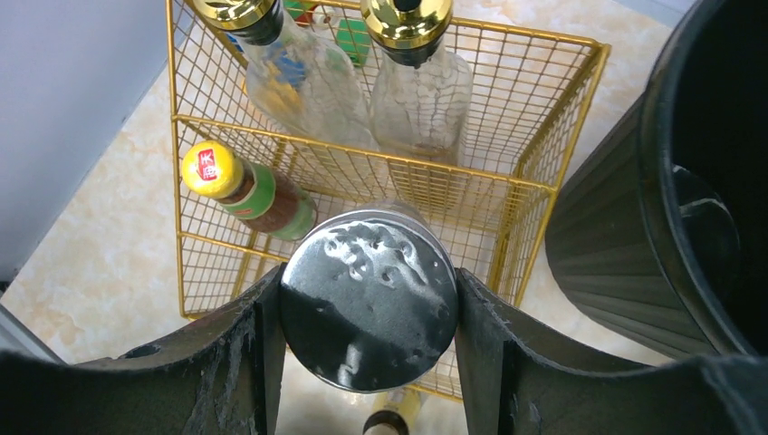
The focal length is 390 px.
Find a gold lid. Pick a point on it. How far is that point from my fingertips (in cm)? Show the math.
Where the fingertips would meet: at (373, 274), depth ≈ 14.9 cm
Gold lid: at (404, 31), depth ≈ 14.6 cm
Forward = object depth − fingertip depth = 14.6 − 14.9 = -0.3 cm
Right of the fingertips ≈ 1.1 cm
Down from the fingertips ≈ -9.1 cm
Straight-line distance = √(forward² + right² + down²) = √((-0.3)² + 1.1² + (-9.1)²) = 9.2 cm
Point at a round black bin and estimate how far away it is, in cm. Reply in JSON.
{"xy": [657, 230], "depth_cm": 15.2}
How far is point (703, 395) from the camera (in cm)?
3.5
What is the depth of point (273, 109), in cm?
22.7
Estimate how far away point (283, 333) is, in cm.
12.0
